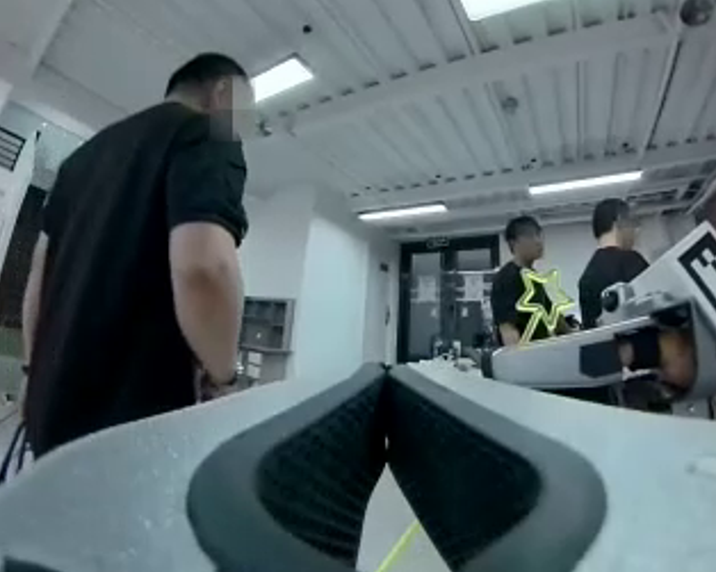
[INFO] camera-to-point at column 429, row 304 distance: 4.93 m
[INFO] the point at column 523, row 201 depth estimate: 4.23 m
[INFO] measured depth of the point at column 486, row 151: 3.36 m
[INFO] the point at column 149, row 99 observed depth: 2.79 m
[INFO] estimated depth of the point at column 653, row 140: 2.75 m
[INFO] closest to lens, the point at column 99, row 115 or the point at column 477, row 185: the point at column 99, row 115
